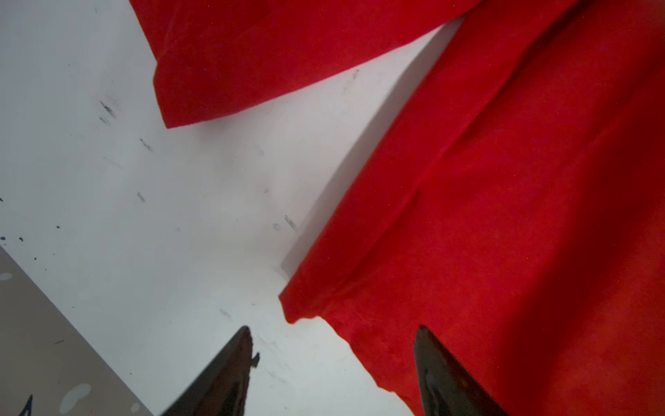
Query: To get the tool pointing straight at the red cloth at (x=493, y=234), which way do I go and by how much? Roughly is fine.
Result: right: 0.08 m / up: 0.02 m
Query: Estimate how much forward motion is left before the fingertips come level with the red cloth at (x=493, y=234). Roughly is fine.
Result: approx. 0.03 m
